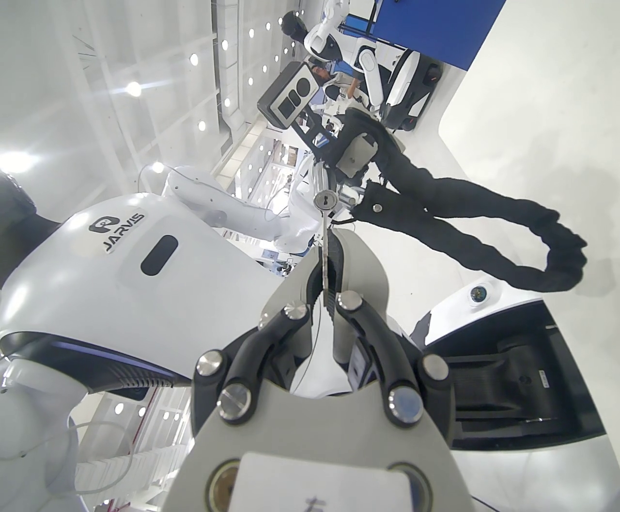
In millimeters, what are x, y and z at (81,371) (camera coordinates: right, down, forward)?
(-296, 161, 261)

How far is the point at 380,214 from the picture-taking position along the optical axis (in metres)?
0.20

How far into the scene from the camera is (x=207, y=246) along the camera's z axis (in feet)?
1.32

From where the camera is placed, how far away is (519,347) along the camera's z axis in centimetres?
59.6

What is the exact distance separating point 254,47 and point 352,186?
6534 mm

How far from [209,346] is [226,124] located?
6024 mm

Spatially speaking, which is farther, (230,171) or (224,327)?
(230,171)

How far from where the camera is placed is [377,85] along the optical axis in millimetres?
1932

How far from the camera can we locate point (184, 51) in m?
3.52

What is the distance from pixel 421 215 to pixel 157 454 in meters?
5.69

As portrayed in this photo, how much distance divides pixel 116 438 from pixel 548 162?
5547 millimetres

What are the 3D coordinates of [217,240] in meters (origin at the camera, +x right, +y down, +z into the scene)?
(-0.181, -0.006, 0.428)

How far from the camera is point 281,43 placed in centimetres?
541.9

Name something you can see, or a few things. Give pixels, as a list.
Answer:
- keyhole (325, 200)

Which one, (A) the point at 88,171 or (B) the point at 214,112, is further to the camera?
(B) the point at 214,112

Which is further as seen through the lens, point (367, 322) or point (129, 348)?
point (129, 348)

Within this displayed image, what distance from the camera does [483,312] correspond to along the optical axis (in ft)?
2.10

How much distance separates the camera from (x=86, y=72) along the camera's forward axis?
2387 mm
